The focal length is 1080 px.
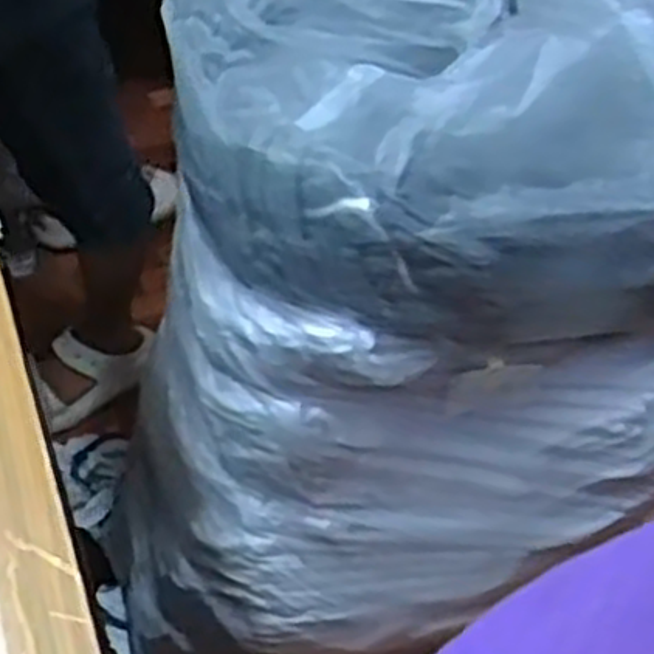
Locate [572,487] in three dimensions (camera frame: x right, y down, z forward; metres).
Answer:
(0.229, 0.151, 1.025)

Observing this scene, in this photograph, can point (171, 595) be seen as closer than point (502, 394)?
No

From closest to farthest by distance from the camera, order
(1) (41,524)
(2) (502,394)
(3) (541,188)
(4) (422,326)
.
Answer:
1. (1) (41,524)
2. (3) (541,188)
3. (4) (422,326)
4. (2) (502,394)

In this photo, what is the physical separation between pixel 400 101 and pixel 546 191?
117 mm

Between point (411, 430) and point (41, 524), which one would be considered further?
point (411, 430)

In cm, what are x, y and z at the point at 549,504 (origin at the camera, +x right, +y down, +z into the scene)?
(21.1, 17.0, 104.1)

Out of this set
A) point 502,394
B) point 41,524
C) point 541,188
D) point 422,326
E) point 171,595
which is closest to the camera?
point 41,524

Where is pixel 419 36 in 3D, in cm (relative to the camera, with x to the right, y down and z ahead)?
(6.8, -21.8, 84.3)

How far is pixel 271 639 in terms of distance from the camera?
115.0 centimetres

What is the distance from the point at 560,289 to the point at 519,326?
44 millimetres

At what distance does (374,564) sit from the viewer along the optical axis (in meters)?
1.088

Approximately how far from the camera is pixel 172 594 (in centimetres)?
118.8

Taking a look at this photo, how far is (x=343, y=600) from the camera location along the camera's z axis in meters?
1.117

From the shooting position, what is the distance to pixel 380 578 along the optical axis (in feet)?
3.623

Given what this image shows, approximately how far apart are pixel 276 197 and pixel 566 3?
0.276 m

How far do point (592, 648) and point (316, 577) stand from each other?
2.698ft

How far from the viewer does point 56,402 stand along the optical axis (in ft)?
5.005

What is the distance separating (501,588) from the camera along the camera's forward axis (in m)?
1.149

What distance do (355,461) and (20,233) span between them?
3.291 feet

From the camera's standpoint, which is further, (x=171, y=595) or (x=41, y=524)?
(x=171, y=595)

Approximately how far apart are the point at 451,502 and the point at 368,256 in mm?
351

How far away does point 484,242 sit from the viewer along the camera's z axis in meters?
0.765

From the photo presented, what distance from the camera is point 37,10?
3.383ft
